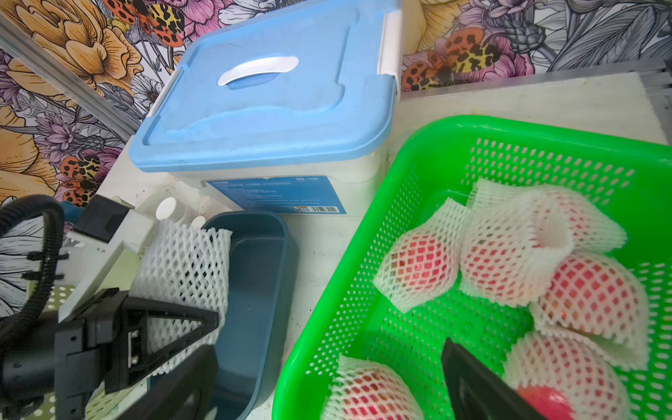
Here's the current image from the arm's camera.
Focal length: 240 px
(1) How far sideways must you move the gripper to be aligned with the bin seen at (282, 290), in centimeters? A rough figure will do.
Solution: left 6 centimeters
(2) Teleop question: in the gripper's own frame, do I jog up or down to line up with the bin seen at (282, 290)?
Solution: down
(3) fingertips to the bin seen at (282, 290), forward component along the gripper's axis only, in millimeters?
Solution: about 164 millimeters
